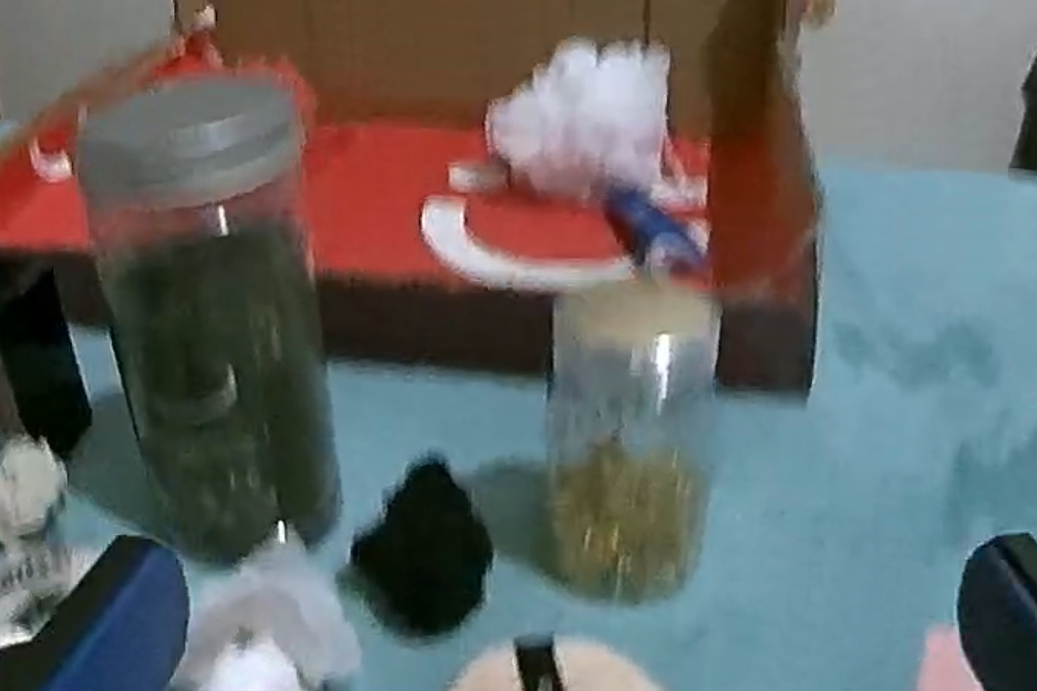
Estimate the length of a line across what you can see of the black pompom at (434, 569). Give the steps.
Real span ≈ 3.7 cm
Opposite edges: (382, 503), (471, 616)
Apparent span = sqrt((471 - 382)^2 + (616 - 503)^2) = 144 px
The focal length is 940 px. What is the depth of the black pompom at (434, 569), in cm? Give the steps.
Depth = focal length * real span / apparent span = 940 * 3.7 / 144 = 24.2 cm
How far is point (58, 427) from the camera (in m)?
0.277
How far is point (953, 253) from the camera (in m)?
0.436
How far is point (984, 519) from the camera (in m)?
0.267
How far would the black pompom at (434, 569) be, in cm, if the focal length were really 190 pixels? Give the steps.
Depth = focal length * real span / apparent span = 190 * 3.7 / 144 = 4.9 cm
